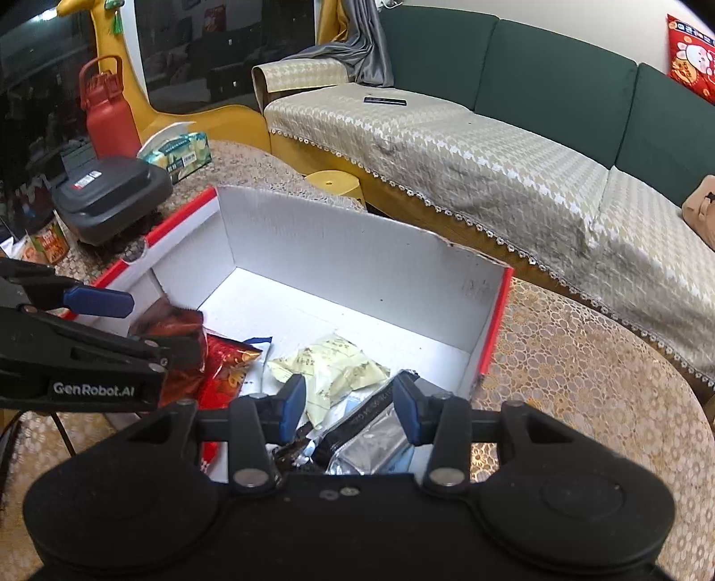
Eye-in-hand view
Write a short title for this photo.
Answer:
Robot gripper over a box of packets
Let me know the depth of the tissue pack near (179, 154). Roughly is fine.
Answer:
0.53 m.
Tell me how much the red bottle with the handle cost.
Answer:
I can't tell its price from a photo.
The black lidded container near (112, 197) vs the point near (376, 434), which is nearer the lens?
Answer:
The point near (376, 434).
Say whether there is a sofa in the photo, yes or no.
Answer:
Yes, there is.
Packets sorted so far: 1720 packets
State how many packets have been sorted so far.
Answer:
1720 packets
